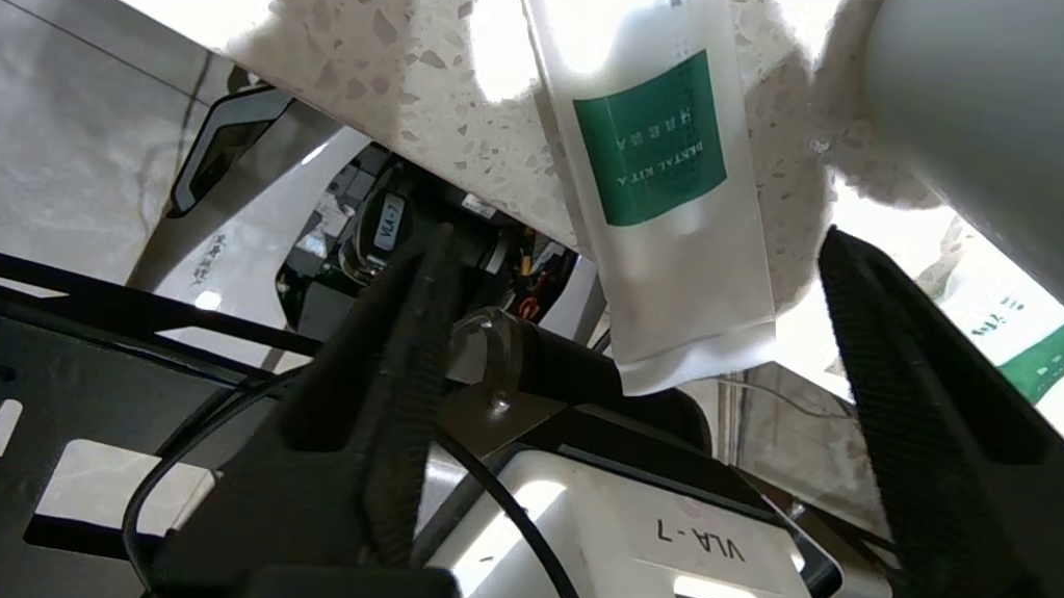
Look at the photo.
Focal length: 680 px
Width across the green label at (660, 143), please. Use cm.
It measures about 2.6 centimetres.
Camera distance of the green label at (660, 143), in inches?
Approximately 5.1 inches.
